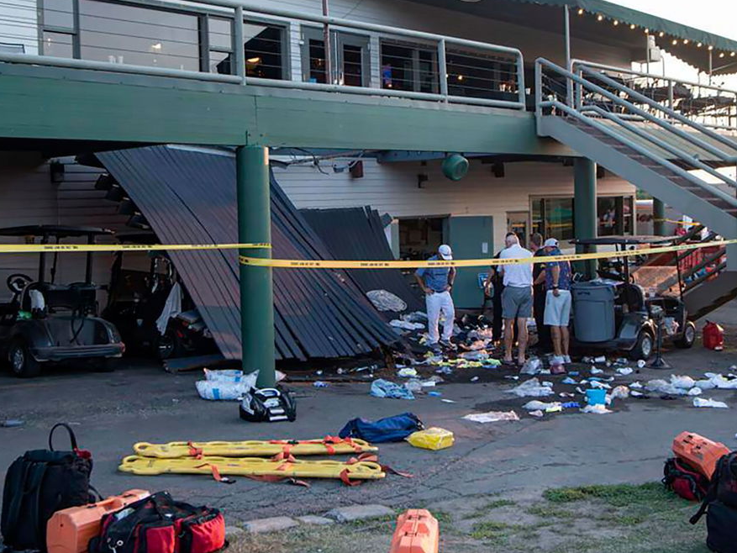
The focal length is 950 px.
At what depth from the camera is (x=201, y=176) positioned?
15.8 metres

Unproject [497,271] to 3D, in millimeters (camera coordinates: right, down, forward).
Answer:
(2009, -85, 14793)

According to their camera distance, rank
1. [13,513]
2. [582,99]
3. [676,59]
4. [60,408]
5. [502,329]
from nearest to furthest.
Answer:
[13,513], [60,408], [502,329], [582,99], [676,59]

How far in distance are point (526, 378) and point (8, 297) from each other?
8.38 metres

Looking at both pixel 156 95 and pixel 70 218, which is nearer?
pixel 156 95

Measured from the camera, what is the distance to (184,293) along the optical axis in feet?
45.5

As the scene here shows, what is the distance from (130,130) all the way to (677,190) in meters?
8.00

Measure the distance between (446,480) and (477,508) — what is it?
2.70 feet

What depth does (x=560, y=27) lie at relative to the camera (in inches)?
900

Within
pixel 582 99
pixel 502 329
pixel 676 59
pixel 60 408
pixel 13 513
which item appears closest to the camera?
pixel 13 513

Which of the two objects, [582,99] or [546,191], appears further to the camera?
[546,191]

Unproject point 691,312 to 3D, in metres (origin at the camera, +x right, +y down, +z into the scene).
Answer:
(5.76, 0.64, 16.83)

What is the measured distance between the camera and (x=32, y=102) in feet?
32.1

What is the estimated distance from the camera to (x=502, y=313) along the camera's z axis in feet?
48.8

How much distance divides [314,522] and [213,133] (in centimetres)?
597

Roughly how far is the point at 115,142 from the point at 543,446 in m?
5.83

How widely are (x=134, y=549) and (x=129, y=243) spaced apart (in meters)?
9.39

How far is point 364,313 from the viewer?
48.7 feet

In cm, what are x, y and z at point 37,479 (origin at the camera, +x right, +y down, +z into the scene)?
(-209, 128, 602)

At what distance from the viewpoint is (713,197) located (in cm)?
1422

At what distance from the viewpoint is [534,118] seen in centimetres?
1581

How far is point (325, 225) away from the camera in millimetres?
18385

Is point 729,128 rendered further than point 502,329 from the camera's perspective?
Yes
